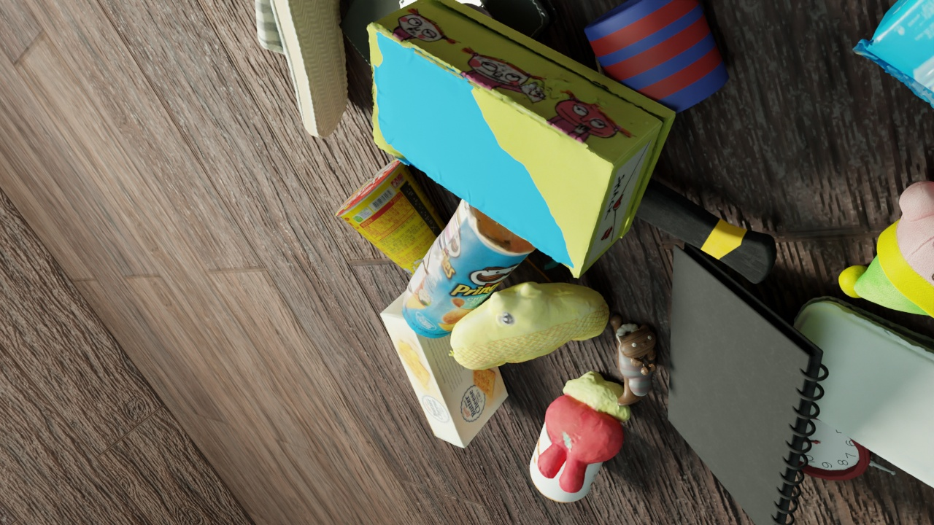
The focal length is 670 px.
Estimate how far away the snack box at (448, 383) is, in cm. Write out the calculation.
Endpoints: (380, 314), (499, 407)
True size ≈ 19.1 cm
Size in pixels = √((499 − 380)² + (407 − 314)²) = 151 px
Depth = focal length × true size ÷ size in pixels = 670 × 19.1 ÷ 151 = 84.7 cm
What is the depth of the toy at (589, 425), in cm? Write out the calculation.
Endpoints: (618, 383), (546, 478)
True size ≈ 13.3 cm
Size in pixels = √((618 − 546)² + (478 − 383)²) = 119 px
Depth = focal length × true size ÷ size in pixels = 670 × 13.3 ÷ 119 = 74.9 cm
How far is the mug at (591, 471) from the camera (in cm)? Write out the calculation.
Endpoints: (533, 450), (590, 489)
True size ≈ 8.5 cm
Size in pixels = √((590 − 533)² + (489 − 450)²) = 69 px
Depth = focal length × true size ÷ size in pixels = 670 × 8.5 ÷ 69 = 82.5 cm
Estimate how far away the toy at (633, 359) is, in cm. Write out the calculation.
Endpoints: (618, 314), (627, 405)
True size ≈ 9.4 cm
Size in pixels = √((627 − 618)² + (405 − 314)²) = 91 px
Depth = focal length × true size ÷ size in pixels = 670 × 9.4 ÷ 91 = 69.2 cm
